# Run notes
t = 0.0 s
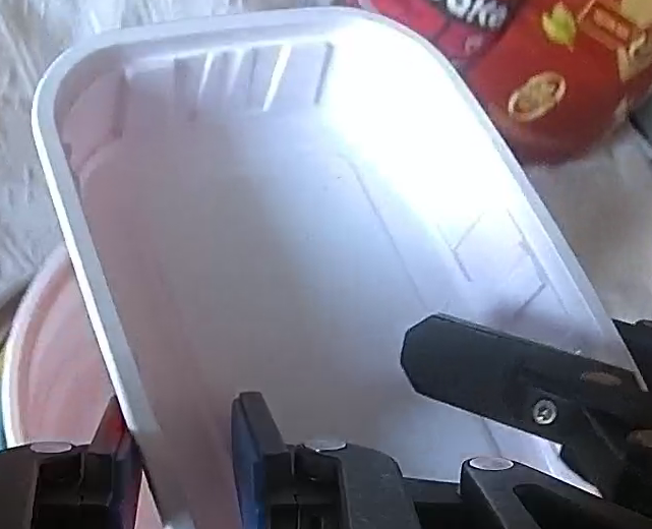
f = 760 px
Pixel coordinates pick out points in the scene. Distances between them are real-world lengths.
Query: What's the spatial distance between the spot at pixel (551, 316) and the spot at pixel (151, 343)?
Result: 3.8 inches
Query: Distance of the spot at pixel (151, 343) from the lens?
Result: 6.5 inches
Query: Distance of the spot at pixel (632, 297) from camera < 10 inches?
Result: nope
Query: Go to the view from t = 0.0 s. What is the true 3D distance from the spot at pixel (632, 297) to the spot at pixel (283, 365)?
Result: 19.1 inches
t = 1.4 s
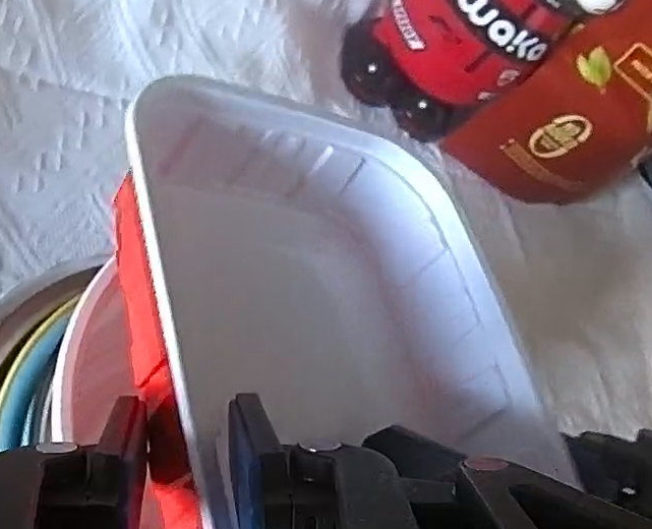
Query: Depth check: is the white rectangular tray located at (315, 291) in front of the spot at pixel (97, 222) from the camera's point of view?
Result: yep
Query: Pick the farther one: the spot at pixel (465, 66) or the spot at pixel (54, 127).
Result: the spot at pixel (465, 66)
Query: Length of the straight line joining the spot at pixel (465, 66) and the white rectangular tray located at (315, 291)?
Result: 10.6 inches
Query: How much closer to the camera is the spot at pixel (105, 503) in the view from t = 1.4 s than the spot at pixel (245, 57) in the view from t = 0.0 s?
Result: 3.6 inches
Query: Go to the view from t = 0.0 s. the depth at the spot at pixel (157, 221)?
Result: 7.2 inches
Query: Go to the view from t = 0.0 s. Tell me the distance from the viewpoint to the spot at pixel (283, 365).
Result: 7.1 inches
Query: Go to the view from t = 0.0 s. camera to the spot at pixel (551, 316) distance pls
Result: 7.2 inches
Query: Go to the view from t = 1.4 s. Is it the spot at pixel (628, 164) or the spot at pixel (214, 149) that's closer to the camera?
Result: the spot at pixel (214, 149)
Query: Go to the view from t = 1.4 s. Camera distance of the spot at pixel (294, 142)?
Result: 8.6 inches
